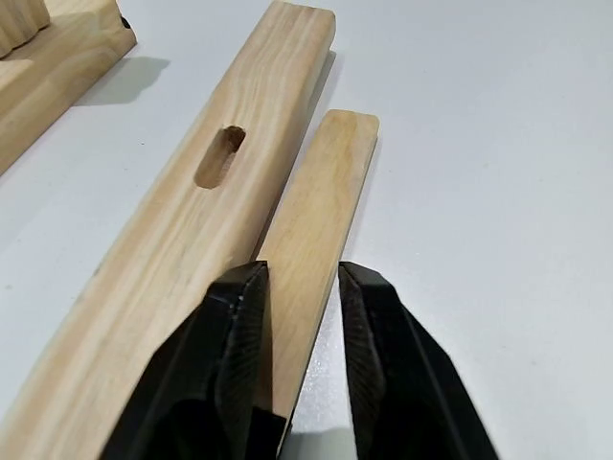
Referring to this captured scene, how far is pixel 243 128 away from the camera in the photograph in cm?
11.7

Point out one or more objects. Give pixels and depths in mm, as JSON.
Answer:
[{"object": "crossbar", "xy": [326, 192], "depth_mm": 115}, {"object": "leg", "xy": [215, 205], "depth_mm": 101}]

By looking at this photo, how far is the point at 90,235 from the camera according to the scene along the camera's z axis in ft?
0.372

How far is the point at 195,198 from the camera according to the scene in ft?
0.336

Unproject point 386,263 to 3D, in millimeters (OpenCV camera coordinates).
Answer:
(30, 6, 105)

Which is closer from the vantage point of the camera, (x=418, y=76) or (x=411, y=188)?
(x=411, y=188)

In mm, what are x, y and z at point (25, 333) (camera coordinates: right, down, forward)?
(-92, 29, 95)

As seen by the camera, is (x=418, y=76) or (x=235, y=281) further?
(x=418, y=76)

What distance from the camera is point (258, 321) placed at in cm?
8.4

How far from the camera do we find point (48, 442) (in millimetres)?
70

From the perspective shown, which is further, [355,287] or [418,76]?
[418,76]

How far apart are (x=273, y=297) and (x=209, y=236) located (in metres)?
0.029

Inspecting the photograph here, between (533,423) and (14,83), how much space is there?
0.781 ft

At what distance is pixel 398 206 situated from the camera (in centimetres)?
11.8

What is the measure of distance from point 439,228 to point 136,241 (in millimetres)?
109

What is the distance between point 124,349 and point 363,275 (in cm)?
7.0

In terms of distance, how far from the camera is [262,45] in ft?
0.467

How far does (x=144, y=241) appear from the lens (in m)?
0.095
